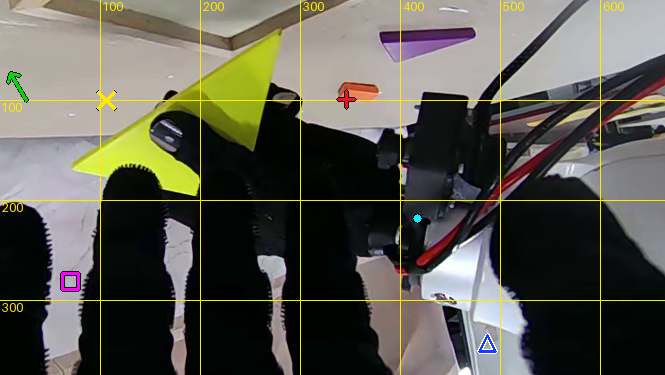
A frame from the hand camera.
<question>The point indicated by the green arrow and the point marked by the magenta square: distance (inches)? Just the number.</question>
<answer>13.9</answer>
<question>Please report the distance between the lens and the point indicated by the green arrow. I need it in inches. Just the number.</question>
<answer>11.5</answer>
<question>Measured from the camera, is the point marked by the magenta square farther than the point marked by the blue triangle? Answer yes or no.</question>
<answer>no</answer>
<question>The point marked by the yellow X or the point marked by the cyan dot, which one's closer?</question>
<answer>point marked by the cyan dot</answer>
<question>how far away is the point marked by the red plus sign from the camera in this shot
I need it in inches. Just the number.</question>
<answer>25.6</answer>
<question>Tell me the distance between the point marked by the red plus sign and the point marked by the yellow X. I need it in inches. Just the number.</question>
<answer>13.0</answer>
